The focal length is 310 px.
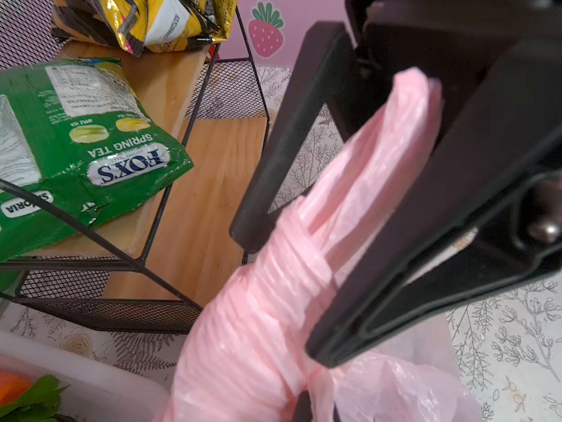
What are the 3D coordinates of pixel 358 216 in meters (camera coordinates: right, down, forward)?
(0.022, 0.002, 0.081)

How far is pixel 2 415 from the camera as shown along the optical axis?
25.0cm

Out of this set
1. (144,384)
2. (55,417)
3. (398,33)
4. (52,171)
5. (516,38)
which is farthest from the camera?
(55,417)

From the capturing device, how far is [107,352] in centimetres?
33.5

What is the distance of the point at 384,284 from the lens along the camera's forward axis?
0.219 ft

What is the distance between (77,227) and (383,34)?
0.494ft

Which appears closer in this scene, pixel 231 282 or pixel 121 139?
pixel 231 282

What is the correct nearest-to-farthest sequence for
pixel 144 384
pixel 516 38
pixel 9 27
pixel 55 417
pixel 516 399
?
pixel 516 38
pixel 144 384
pixel 516 399
pixel 55 417
pixel 9 27

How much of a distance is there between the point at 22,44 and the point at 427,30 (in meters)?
0.522

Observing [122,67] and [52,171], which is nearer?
[52,171]

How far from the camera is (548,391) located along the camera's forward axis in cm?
23.1

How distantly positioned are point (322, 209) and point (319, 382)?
0.048m

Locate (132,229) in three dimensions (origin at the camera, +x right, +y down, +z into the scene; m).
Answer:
(-0.087, 0.011, 0.195)

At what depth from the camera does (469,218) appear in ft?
0.198

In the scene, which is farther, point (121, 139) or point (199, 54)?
point (199, 54)

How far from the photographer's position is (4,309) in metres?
0.391

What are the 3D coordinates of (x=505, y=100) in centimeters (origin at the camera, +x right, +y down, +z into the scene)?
(4.4, -2.0, 5.5)

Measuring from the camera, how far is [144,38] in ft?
0.676

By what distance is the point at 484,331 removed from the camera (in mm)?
266

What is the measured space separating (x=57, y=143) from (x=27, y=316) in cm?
29.3

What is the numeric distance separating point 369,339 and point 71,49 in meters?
0.372

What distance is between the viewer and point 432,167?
63 millimetres

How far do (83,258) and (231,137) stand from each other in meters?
0.286
